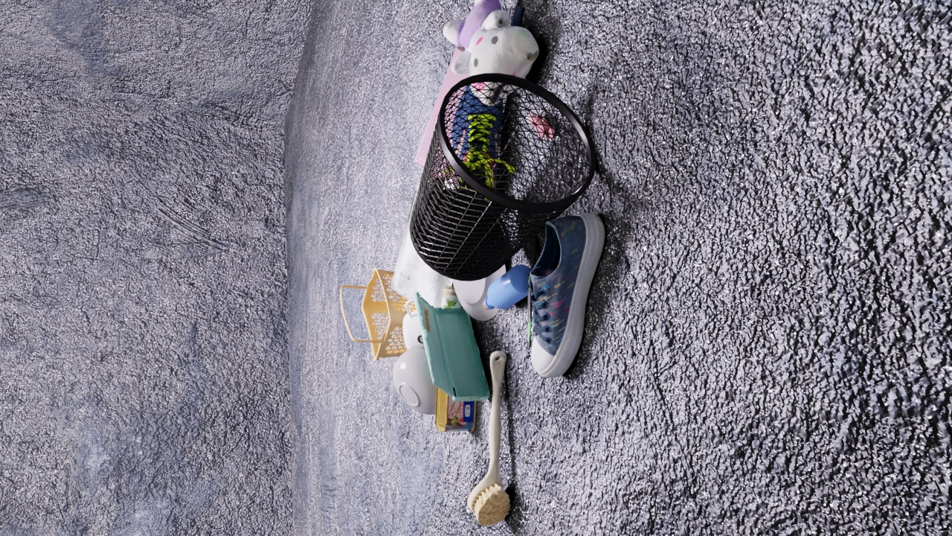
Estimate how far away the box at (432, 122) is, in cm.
129.2
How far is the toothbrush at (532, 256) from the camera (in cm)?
100.5
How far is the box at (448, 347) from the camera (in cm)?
117.8
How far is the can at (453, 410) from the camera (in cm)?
121.7
